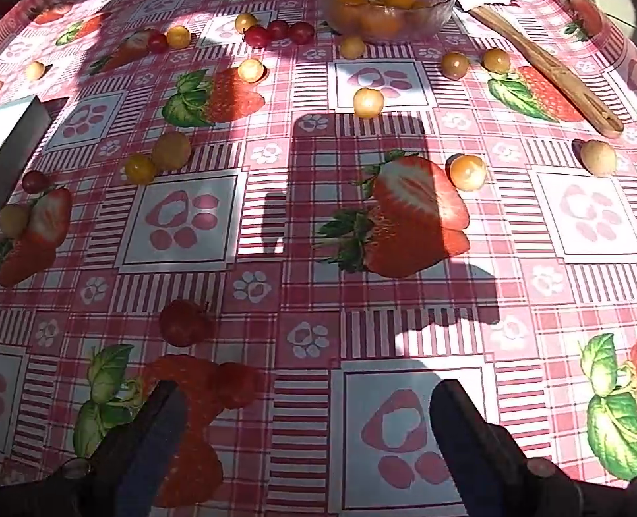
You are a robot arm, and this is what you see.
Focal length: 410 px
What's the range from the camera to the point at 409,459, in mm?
153 mm

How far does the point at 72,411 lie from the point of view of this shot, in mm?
172 mm

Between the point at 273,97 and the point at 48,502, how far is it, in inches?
11.1 in

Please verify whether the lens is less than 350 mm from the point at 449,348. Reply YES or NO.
YES

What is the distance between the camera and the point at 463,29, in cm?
32.6 cm

